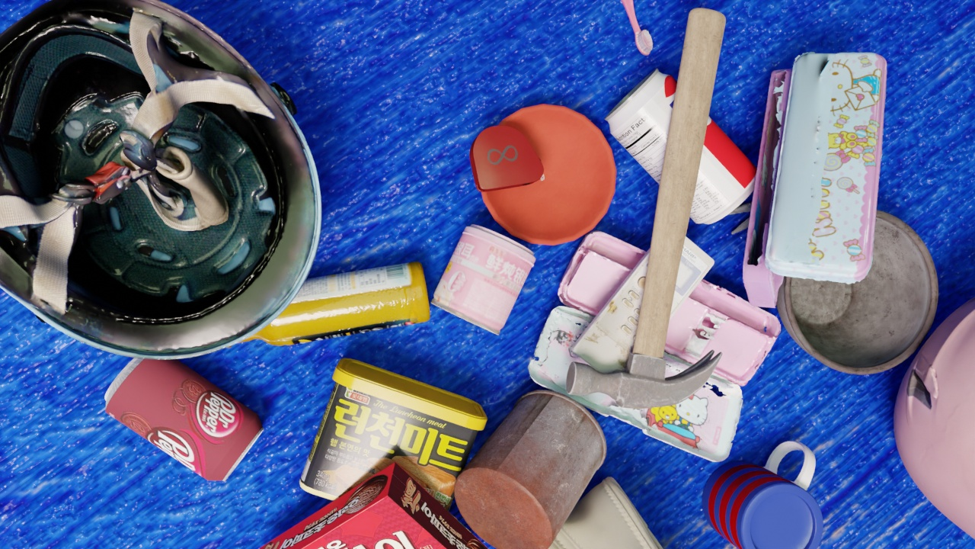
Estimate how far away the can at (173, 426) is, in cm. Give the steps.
Edges: (119, 373), (243, 457)
Physical size ≈ 12.2 cm
Size in pixels = √((243 - 119)² + (457 - 373)²) = 150 px
Focal length ≈ 700 px
Distance = focal length × physical size / size in pixels = 700 × 12.2 / 150 = 56.9 cm
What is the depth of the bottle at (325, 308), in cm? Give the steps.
Edges: (243, 340), (429, 308)
Physical size ≈ 15.8 cm
Size in pixels = √((429 - 243)² + (340 - 308)²) = 189 px
Distance = focal length × physical size / size in pixels = 700 × 15.8 / 189 = 58.5 cm
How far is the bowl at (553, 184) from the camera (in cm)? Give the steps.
Edges: (473, 172), (616, 172)
Physical size ≈ 12.7 cm
Size in pixels = 616 - 473 = 143 px
Distance = focal length × physical size / size in pixels = 700 × 12.7 / 143 = 62.2 cm
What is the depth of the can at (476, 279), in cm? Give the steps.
Edges: (504, 235), (464, 320)
Physical size ≈ 8.0 cm
Size in pixels = √((504 - 464)² + (320 - 235)²) = 94 px
Distance = focal length × physical size / size in pixels = 700 × 8.0 / 94 = 59.6 cm
